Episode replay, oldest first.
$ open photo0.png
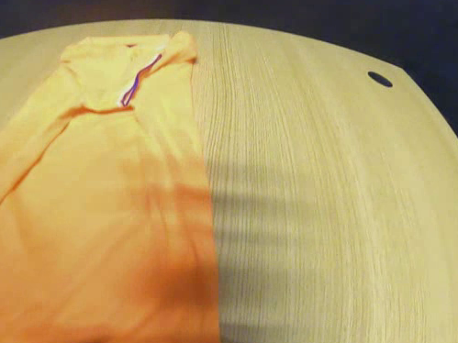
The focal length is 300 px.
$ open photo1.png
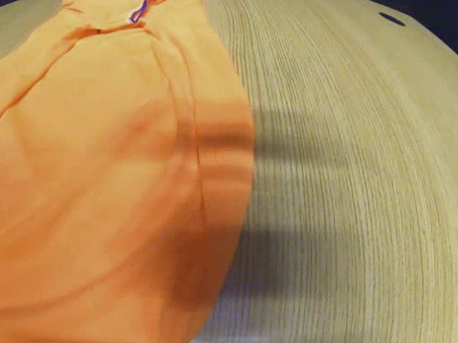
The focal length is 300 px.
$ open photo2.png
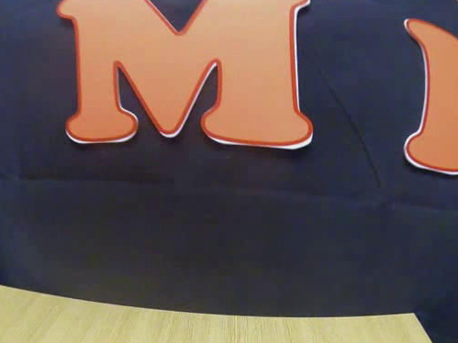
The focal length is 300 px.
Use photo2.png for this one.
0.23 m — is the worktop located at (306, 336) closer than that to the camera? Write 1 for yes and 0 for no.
0

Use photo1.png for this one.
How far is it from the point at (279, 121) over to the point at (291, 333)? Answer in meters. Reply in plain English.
The actual distance between the point at (279, 121) and the point at (291, 333) is close to 0.147 m.

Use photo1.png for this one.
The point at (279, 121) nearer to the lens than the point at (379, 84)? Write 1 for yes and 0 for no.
1

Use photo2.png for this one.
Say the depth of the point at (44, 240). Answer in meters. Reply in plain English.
The distance between the lens and the point at (44, 240) is 0.496 m.

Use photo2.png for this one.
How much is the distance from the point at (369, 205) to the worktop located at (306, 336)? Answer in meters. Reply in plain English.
The vector from the point at (369, 205) to the worktop located at (306, 336) has a length of 0.299 m.

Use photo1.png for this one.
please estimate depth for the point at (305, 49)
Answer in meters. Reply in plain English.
The camera is separated from the point at (305, 49) by 0.268 m.

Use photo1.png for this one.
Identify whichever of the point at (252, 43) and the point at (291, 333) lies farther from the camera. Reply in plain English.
Between the point at (252, 43) and the point at (291, 333), the object deeper in the scene is the point at (252, 43).

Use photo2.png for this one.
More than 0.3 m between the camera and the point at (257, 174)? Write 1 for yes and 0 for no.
1

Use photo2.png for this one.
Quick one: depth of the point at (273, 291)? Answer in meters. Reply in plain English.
The point at (273, 291) lies at roughly 0.505 m from the camera.

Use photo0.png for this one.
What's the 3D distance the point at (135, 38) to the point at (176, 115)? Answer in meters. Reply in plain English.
The vector from the point at (135, 38) to the point at (176, 115) has a length of 0.266 m.

